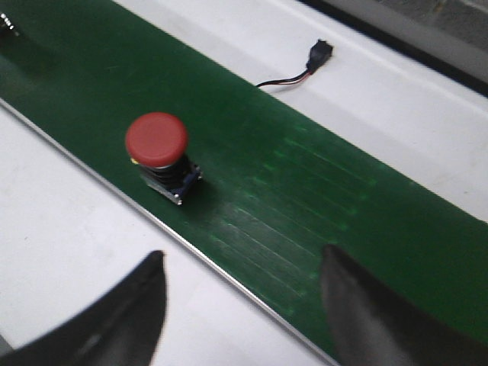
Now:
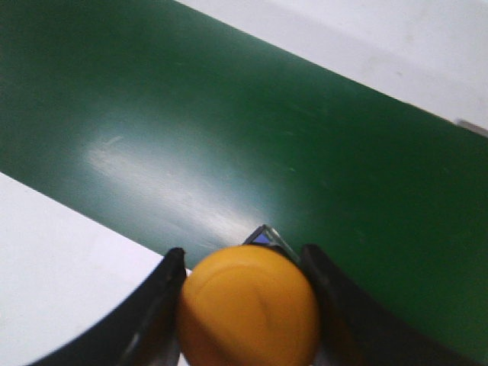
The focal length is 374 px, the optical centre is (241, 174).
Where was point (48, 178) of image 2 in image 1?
[188, 228]
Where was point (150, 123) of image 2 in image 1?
[274, 200]
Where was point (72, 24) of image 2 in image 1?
[223, 115]
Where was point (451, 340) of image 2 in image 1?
out of view
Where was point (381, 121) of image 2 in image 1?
[466, 233]
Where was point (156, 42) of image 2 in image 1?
[286, 139]
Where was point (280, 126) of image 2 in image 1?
[381, 222]
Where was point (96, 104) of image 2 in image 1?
[233, 178]
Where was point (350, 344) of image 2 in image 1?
on the gripper
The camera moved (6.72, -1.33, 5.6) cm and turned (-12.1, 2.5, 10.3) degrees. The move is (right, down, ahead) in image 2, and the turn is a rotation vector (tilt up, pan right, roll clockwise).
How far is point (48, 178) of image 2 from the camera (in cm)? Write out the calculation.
Same point in image 1: (188, 228)
Lens distortion: small
With the camera's turn undone = (188, 228) rotated by (12.1, -2.5, -10.3) degrees = (175, 159)
Shift in x = 175 - 48 = 127 px
Pixels from centre = 175 - 241 = -66 px
Depth = (focal length * move right - pixels from centre * move ahead) / shift = (374 * 6.72 - (-66) * 5.6) / 127 = (2513.28 - (-369.6)) / 127 = 2882.88 / 127 = 22.7 cm
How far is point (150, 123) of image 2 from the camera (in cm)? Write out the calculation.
Same point in image 1: (274, 200)
Lens distortion: small
With the camera's turn undone = (274, 200) rotated by (12.1, -2.5, -10.3) degrees = (255, 116)
Shift in x = 255 - 150 = 105 px
Pixels from centre = 255 - 241 = 14 px
Depth = (focal length * move right - pixels from centre * move ahead) / shift = (374 * 6.72 - 14 * 5.6) / 105 = (2513.28 - 78.4) / 105 = 2434.88 / 105 = 23.2 cm
